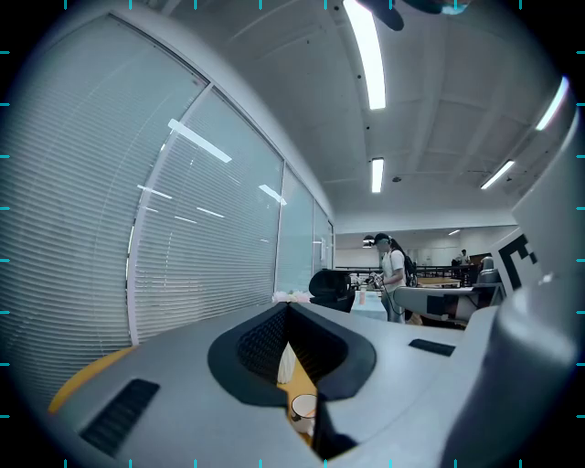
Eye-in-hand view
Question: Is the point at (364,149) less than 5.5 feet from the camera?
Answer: No

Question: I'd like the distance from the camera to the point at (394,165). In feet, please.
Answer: 9.6 feet

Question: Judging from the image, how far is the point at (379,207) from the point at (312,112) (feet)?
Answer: 11.2 feet

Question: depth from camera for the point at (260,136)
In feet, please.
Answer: 3.9 feet

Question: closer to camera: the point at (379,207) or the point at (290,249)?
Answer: The point at (290,249)

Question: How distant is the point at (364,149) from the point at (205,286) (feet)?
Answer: 11.6 feet

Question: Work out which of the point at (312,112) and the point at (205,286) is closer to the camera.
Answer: The point at (205,286)

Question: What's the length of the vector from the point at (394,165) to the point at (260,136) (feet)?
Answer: 11.7 feet

